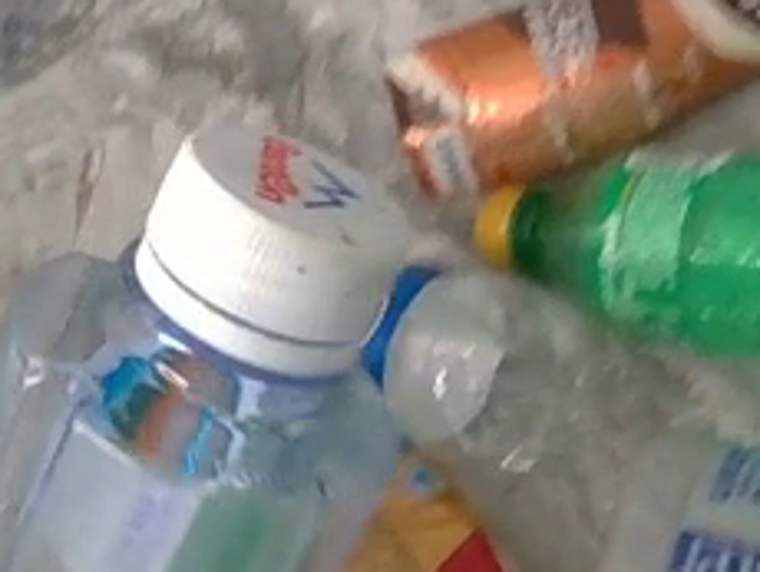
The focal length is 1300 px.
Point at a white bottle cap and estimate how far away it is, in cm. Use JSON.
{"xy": [275, 249], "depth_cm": 15.1}
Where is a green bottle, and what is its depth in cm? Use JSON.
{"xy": [745, 256], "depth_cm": 35.6}
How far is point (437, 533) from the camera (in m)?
0.37
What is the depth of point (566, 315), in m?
0.41
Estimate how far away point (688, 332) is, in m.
0.38
